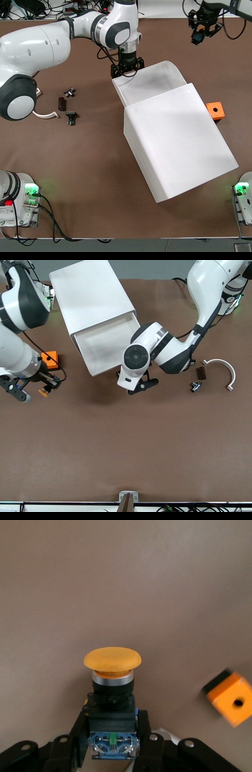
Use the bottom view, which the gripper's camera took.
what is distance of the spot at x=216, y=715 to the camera ~47 centimeters
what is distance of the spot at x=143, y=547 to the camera ~39 centimeters
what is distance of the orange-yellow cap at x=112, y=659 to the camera ~14 centimeters
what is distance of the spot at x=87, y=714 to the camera ~15 centimeters
